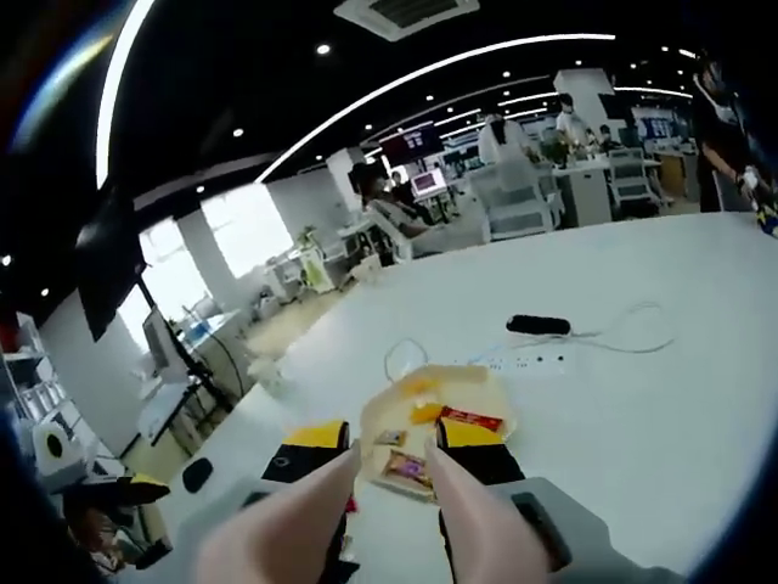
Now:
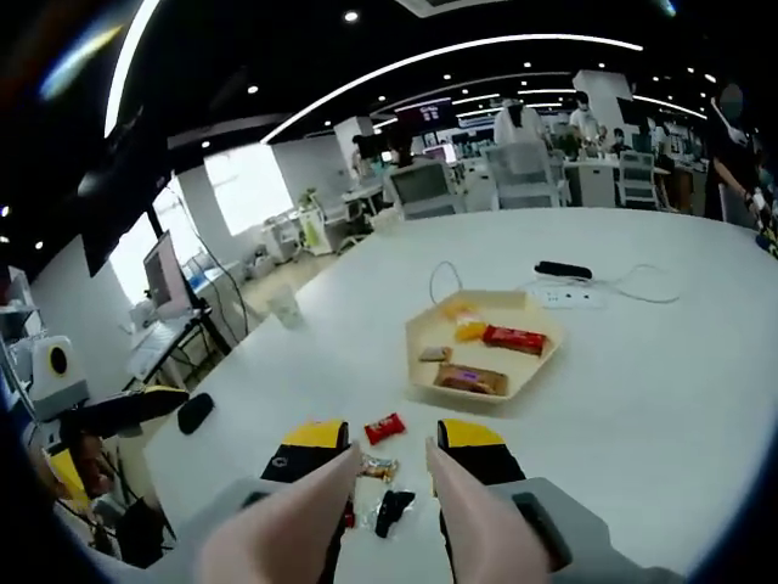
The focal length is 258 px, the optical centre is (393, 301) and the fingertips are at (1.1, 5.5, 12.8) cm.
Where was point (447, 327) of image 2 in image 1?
[406, 407]
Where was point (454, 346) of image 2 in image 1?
[409, 428]
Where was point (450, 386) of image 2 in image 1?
[395, 476]
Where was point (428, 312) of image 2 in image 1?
[386, 392]
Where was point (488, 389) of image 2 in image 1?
[426, 481]
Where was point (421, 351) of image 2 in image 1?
[378, 433]
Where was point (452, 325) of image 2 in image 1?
[410, 405]
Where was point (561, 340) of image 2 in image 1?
[515, 424]
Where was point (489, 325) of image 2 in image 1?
[445, 406]
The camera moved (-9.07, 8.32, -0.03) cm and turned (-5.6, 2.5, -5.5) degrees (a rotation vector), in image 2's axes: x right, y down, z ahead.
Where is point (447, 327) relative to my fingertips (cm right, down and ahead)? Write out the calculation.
Same point in image 1: (406, 407)
Lens distortion: small
With the camera's turn undone = (406, 407) rotated by (5.6, -2.5, 5.5) degrees = (386, 379)
Shift in x = 386 - 447 = -61 px
Pixels from centre = 386 - 393 = -7 px
Depth = (focal length · move right - pixels from centre · move ahead) / shift = (258 · (-9.07) - (-7) · (-0.03)) / (-61) = (-2340.06 - 0.21) / (-61) = -2340.27 / (-61) = 38.4 cm
Right of the camera ≈ 8.3 cm
Down from the camera ≈ 4.0 cm
Offset = (right, down, depth) - fingertips = (8.3, 4.0, 38.4) - (1.1, 5.5, 12.8) = (7.2, -1.5, 25.6) cm
Between the fingers? no
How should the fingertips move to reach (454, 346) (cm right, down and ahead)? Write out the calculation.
Same point in image 1: (409, 428)
Lens distortion: small
With the camera's turn undone = (409, 428) rotated by (5.6, -2.5, 5.5) degrees = (387, 398)
Shift in x = 387 - 454 = -67 px
Pixels from centre = 387 - 393 = -6 px
Depth = (focal length · move right - pixels from centre · move ahead) / shift = (258 · (-9.07) - (-6) · (-0.03)) / (-67) = (-2340.06 - 0.18) / (-67) = -2340.24 / (-67) = 34.9 cm
Right of the camera ≈ 8.5 cm
Down from the camera ≈ 6.2 cm
Offset = (right, down, depth) - fingertips = (8.5, 6.2, 34.9) - (1.1, 5.5, 12.8) = (7.4, 0.7, 22.1) cm
Between the fingers? no
